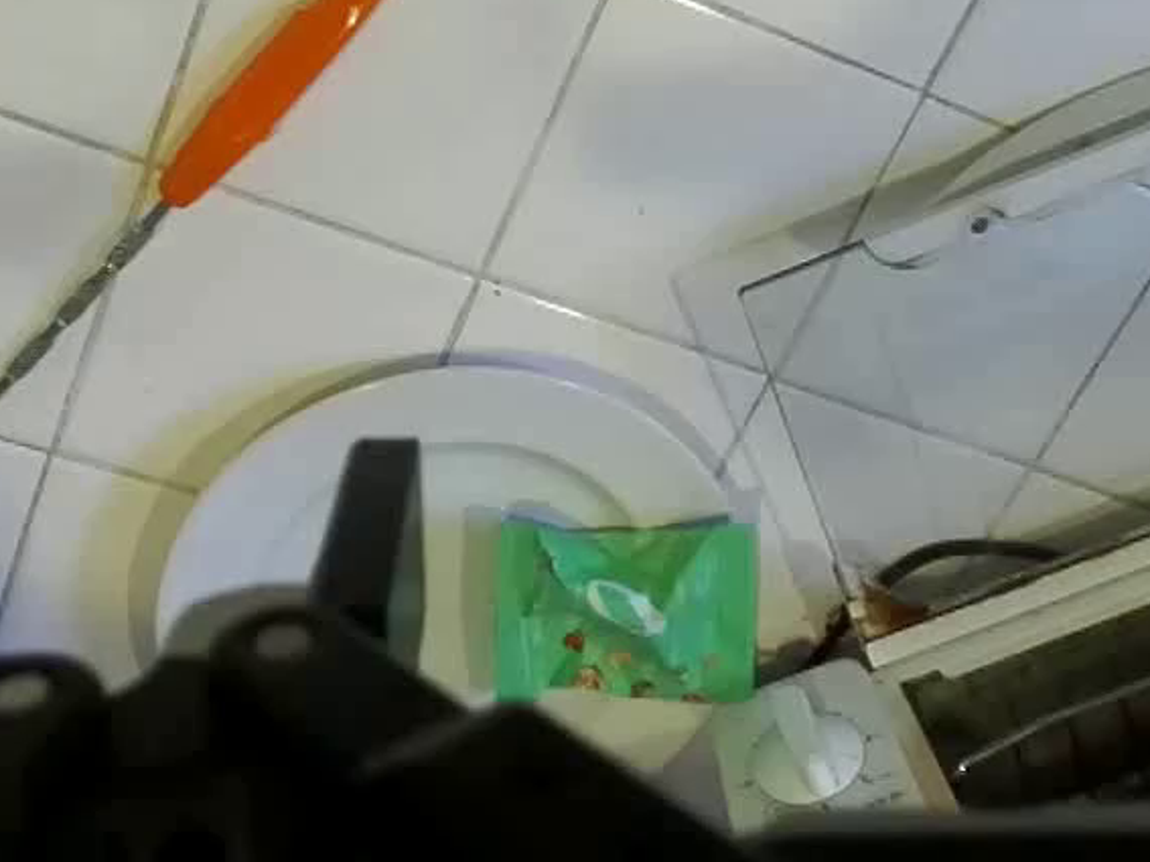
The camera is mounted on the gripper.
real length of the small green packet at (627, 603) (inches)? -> 3.7
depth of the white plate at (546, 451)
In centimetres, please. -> 51.1
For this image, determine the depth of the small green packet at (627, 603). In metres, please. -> 0.532
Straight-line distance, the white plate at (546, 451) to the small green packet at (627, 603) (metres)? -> 0.067
